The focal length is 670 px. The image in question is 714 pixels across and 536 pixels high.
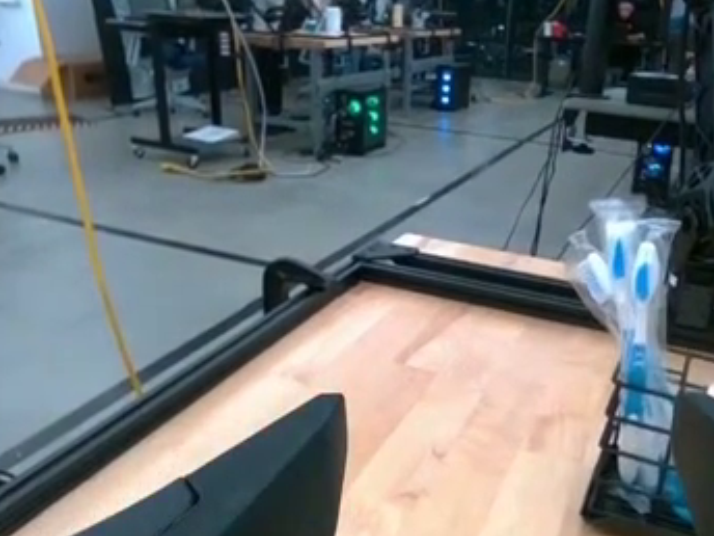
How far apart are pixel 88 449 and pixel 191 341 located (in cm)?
201.2

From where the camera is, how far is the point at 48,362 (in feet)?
7.606

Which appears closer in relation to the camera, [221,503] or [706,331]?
[221,503]

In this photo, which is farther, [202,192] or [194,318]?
[202,192]

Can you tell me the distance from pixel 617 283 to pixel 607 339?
317 millimetres

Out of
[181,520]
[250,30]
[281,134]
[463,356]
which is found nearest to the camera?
[181,520]

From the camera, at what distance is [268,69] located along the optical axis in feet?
17.093

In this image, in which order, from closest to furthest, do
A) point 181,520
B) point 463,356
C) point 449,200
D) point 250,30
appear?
point 181,520 < point 463,356 < point 449,200 < point 250,30

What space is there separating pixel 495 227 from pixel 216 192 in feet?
5.566

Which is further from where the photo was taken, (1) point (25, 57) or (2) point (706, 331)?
(1) point (25, 57)

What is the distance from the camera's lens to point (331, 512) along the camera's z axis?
0.097 meters

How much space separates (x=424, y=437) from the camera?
0.504 meters

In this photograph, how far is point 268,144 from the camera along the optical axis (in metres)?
5.326

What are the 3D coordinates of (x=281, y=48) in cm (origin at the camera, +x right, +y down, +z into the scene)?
(-50.8, -152.9, 488.0)

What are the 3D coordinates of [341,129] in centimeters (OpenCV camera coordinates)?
(-9.8, -105.0, 525.2)

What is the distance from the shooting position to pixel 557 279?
2.450 ft

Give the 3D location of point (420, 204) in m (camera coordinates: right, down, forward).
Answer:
(0.389, -0.373, 4.008)

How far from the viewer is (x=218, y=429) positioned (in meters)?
0.518

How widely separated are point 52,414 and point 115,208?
79.40 inches

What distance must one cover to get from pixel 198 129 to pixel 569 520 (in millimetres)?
5098

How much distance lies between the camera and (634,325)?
1.167 ft

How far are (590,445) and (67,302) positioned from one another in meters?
2.606

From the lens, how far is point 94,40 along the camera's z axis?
5.961m
